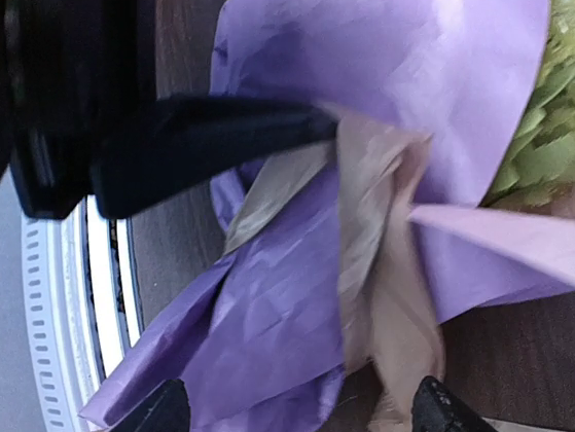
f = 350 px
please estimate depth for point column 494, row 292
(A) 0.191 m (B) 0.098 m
B
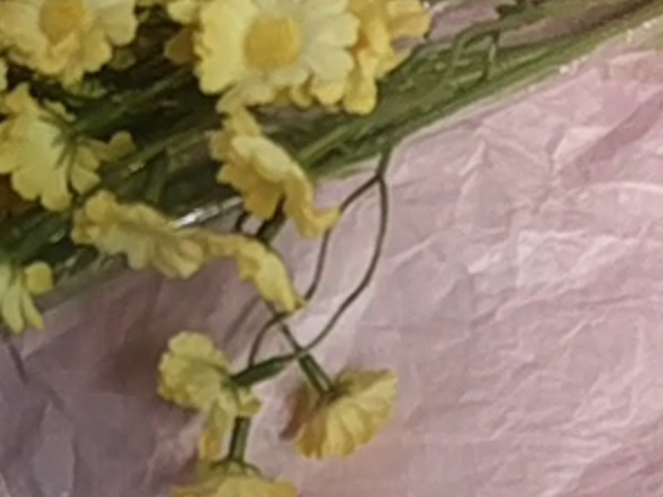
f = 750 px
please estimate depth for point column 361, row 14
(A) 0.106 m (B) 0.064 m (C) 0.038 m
A
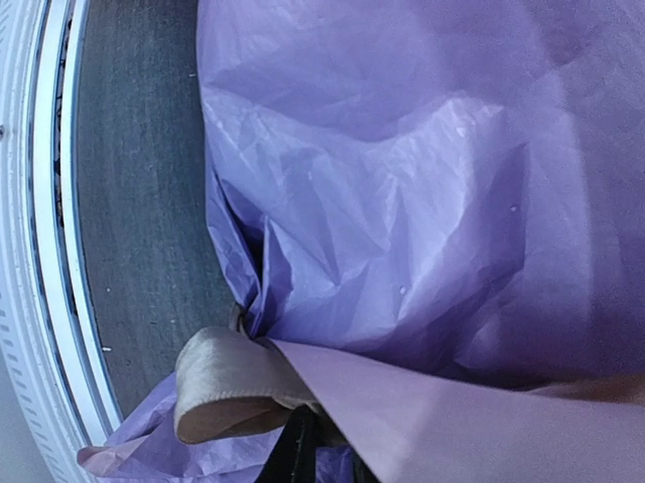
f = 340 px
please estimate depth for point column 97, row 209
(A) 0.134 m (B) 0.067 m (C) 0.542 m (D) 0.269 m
A
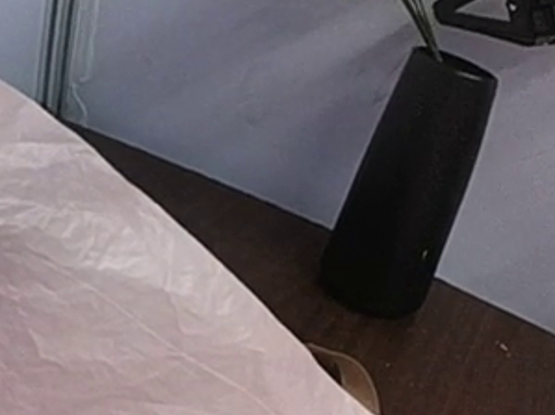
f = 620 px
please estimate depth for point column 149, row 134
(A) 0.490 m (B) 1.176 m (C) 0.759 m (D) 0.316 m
C
